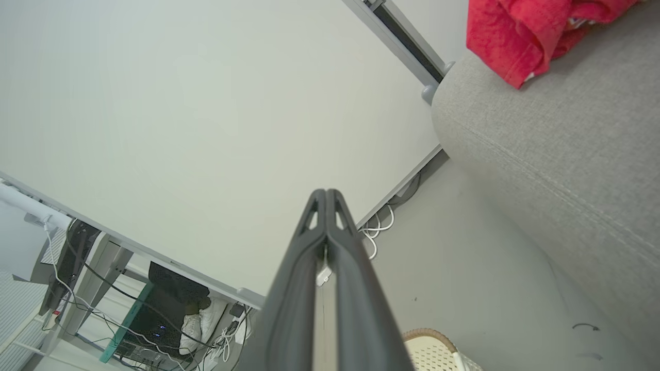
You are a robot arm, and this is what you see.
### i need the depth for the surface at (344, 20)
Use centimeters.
The camera is 59.9 cm from the surface at (344, 20).

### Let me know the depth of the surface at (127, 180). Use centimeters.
It's 73.7 cm away.

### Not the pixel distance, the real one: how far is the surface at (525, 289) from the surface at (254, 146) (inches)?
Looks like 27.8 in.

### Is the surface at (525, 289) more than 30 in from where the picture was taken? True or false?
False.

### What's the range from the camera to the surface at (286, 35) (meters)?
The camera is 0.602 m from the surface at (286, 35).

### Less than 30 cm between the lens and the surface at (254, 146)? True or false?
False.

